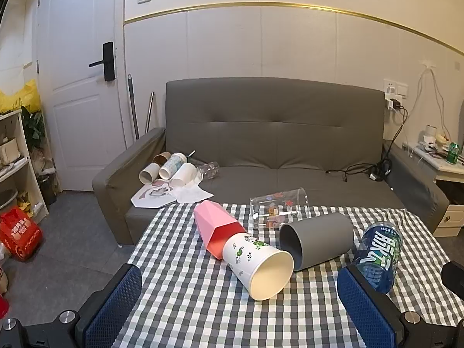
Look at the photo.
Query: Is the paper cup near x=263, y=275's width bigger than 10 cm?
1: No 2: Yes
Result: 1
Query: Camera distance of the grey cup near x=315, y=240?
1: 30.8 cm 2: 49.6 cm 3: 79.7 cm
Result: 1
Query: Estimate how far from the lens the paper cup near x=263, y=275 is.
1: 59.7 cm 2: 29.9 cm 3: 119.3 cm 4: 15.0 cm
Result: 2
